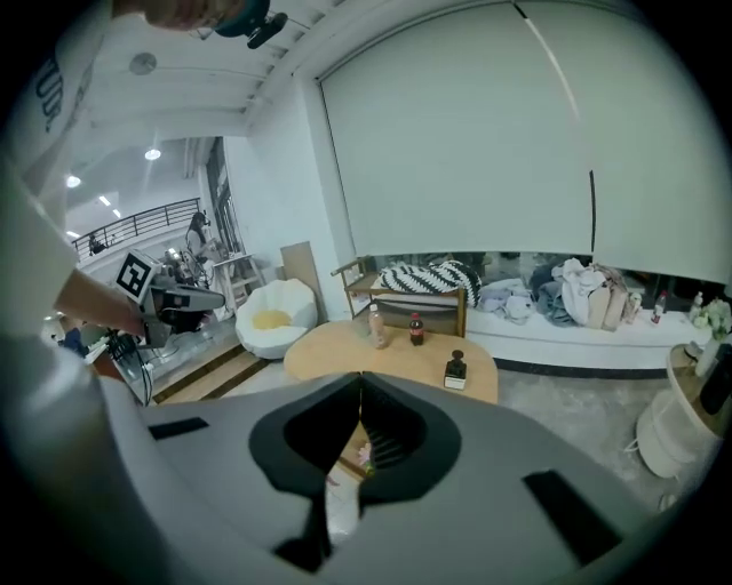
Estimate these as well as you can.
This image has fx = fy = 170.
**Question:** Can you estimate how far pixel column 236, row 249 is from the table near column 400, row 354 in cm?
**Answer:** 495 cm

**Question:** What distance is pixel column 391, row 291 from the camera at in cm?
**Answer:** 87 cm

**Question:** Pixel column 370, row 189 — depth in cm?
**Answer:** 124 cm

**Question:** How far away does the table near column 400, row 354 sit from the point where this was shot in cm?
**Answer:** 74 cm

